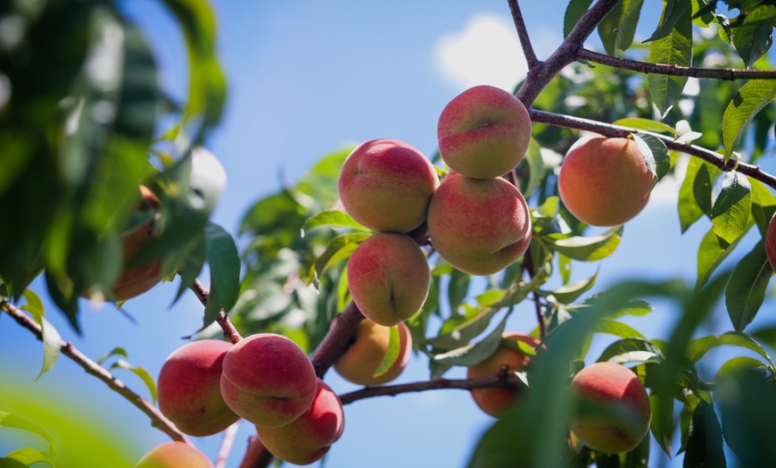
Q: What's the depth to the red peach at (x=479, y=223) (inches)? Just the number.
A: 26.1
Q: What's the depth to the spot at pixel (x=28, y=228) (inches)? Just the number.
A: 15.8
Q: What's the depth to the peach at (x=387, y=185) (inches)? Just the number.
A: 27.0
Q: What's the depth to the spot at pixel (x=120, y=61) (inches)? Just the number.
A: 15.8
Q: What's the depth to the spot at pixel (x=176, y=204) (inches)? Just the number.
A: 16.8
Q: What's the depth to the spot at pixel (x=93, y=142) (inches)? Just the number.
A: 15.4
